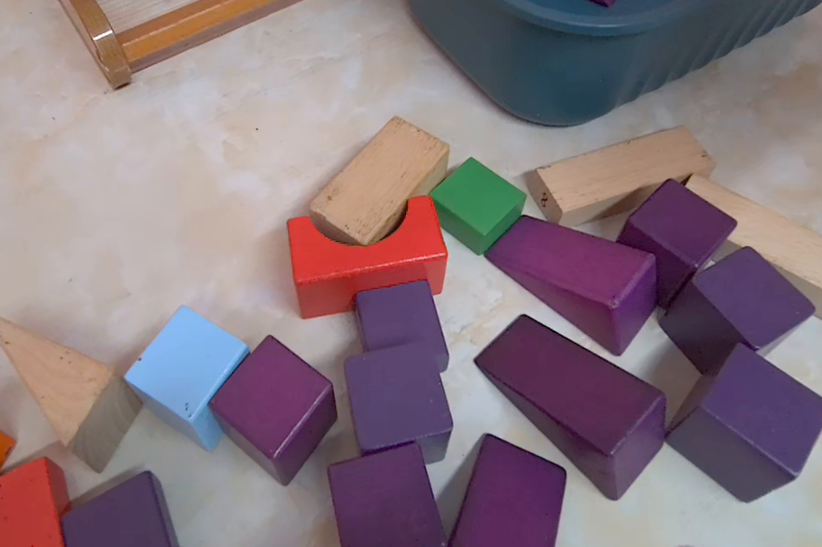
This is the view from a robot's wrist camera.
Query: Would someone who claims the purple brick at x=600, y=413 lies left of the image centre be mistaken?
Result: yes
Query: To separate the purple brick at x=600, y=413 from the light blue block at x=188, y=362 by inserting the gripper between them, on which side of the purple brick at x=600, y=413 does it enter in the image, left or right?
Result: left
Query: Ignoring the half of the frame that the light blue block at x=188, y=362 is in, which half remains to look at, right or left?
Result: right
